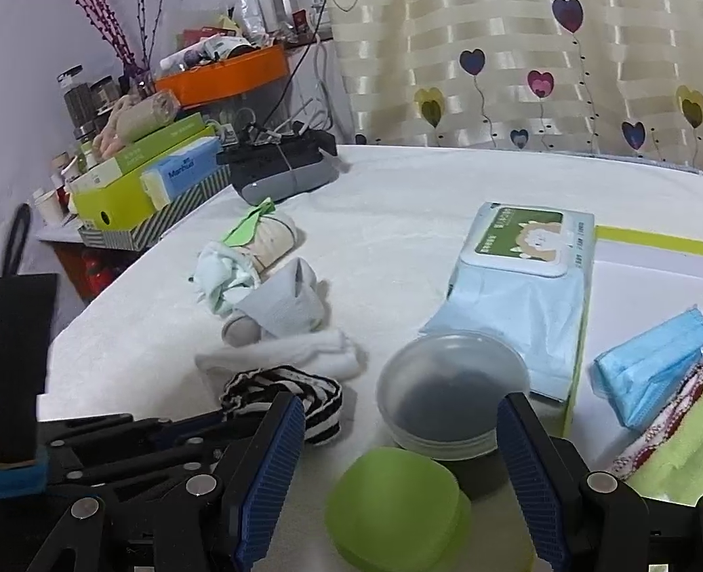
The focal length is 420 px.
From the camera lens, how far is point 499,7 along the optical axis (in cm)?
54.1

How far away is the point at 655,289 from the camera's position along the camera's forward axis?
0.848ft

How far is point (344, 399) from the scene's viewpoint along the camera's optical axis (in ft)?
0.848

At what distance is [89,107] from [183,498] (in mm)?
1284

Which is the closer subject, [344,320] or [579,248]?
[579,248]

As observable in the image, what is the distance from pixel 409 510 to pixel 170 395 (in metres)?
0.228

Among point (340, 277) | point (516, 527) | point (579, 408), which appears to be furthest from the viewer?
point (340, 277)

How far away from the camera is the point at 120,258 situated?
1.097m

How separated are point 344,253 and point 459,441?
0.268 meters

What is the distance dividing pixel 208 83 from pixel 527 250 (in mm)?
760

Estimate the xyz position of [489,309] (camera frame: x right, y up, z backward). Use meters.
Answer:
(0.073, -0.012, -0.214)

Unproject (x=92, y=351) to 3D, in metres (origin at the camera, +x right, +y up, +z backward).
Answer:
(-0.270, -0.064, -0.368)

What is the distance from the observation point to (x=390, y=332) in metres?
0.299

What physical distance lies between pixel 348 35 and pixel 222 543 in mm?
707

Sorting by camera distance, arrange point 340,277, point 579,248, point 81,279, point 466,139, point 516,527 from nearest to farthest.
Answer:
point 516,527, point 579,248, point 340,277, point 466,139, point 81,279

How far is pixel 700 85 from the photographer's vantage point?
1.459 feet

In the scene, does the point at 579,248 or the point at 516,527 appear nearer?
the point at 516,527

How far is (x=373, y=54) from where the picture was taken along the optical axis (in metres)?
0.620

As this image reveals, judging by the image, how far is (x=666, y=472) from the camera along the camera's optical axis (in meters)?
0.124

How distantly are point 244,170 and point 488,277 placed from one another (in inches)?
15.83

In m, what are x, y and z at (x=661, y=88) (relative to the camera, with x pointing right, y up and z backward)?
(0.498, 0.335, -0.488)

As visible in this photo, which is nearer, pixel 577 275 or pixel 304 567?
pixel 304 567

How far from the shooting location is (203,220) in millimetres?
560
